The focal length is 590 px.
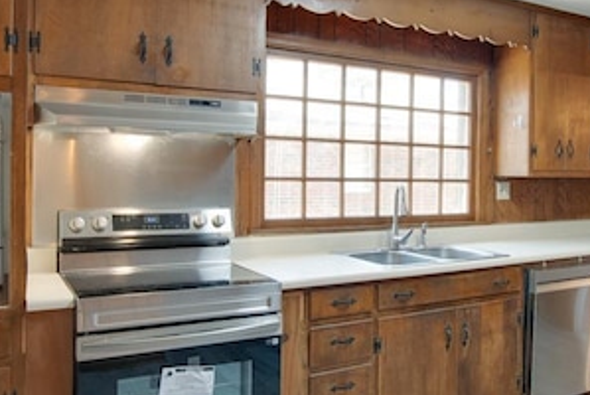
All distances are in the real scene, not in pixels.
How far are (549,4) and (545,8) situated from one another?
1.8 inches

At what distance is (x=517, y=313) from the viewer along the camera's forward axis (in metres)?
3.14

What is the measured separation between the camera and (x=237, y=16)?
2670mm

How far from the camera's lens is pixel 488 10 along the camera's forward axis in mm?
3425

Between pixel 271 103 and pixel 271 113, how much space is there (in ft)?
0.17

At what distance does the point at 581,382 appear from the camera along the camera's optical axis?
3.37 meters

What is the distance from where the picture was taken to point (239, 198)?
9.73 ft

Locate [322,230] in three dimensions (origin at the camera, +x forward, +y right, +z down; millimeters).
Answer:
(3263, 162, 177)

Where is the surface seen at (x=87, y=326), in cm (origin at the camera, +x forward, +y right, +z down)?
(210, -71, 44)

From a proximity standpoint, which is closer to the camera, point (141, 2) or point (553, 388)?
point (141, 2)

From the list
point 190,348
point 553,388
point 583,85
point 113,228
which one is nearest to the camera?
point 190,348

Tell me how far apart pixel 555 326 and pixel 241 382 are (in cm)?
189

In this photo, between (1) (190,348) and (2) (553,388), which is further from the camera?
(2) (553,388)

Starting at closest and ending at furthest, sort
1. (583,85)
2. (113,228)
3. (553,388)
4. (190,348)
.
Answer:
(190,348) < (113,228) < (553,388) < (583,85)

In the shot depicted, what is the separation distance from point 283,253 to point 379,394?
855 millimetres

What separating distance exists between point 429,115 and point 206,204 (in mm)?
1649

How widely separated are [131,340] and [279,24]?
177 centimetres

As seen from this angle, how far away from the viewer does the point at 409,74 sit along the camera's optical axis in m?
3.60

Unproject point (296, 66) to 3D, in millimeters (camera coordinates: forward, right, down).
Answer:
(3215, 20, -718)

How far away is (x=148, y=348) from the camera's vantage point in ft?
7.09

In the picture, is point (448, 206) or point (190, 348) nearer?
point (190, 348)

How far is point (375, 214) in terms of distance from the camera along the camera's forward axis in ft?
11.5

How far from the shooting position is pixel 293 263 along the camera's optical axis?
2.86 meters
